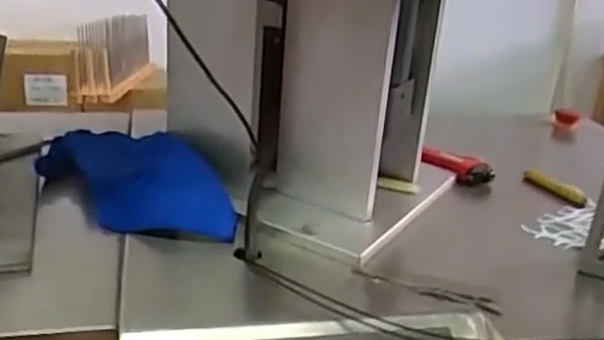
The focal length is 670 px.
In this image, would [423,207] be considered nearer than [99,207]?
No

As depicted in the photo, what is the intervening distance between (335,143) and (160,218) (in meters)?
0.177

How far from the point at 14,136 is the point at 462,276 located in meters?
0.534

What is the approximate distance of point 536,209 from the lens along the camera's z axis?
72.0 centimetres

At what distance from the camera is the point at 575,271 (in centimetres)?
59.9

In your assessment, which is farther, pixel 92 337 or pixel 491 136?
pixel 491 136

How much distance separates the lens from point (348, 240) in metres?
0.583

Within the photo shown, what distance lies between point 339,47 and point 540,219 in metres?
0.271

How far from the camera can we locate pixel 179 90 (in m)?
0.621

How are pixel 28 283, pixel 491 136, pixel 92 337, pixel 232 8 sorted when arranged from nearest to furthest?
pixel 92 337 < pixel 28 283 < pixel 232 8 < pixel 491 136

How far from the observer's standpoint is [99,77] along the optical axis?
4.889ft

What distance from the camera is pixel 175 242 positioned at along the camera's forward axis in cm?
58.8

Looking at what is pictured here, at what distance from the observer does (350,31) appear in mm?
593

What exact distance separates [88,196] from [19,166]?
10.5cm

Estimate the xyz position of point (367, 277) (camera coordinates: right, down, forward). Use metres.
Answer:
(0.055, 0.090, 0.555)

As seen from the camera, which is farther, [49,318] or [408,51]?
[408,51]

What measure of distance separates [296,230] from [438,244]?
0.445 feet

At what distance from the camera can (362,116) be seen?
2.002ft

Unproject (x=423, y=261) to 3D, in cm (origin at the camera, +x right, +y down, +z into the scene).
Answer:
(10.8, 8.0, 58.8)

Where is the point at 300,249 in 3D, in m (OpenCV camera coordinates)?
(-0.001, 0.070, 0.585)

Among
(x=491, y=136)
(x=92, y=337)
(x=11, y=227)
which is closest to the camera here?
(x=92, y=337)

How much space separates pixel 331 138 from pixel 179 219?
16.3 cm

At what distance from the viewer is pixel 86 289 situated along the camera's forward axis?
1.727 feet
